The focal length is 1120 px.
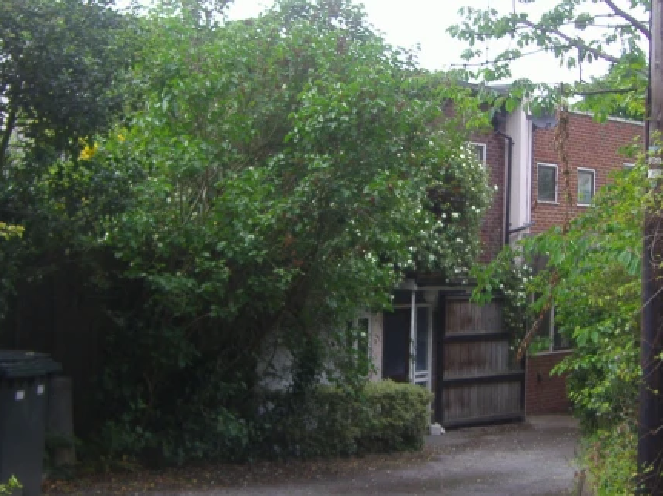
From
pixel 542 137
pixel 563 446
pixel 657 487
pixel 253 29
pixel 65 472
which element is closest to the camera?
pixel 657 487

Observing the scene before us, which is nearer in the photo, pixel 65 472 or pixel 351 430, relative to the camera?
pixel 65 472

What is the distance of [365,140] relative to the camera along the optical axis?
1158cm

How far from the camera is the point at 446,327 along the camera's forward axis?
19.9 metres

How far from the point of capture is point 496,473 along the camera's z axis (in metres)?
13.4

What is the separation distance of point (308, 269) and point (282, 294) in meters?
0.43

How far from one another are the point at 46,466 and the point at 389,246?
4.14 meters

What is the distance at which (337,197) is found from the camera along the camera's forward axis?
1144 cm

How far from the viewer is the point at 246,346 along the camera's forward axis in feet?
42.1

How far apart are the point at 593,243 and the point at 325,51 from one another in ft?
15.6

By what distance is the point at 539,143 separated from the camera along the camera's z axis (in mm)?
21431

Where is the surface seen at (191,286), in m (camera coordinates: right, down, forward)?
(-1.37, 0.38, 11.04)

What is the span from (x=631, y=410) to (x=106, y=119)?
5.18 m

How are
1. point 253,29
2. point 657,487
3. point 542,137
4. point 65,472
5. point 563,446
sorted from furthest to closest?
point 542,137, point 563,446, point 253,29, point 65,472, point 657,487

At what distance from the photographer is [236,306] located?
37.5 feet

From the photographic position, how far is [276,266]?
11.6 metres

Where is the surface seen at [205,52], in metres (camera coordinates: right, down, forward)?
(-1.36, -2.11, 12.25)

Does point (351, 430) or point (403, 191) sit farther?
point (351, 430)

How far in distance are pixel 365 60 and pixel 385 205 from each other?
5.89 ft

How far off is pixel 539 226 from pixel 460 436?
4.59 metres

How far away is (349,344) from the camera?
45.9ft

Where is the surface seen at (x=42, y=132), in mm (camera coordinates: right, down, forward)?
(-2553, -1017, 10031)
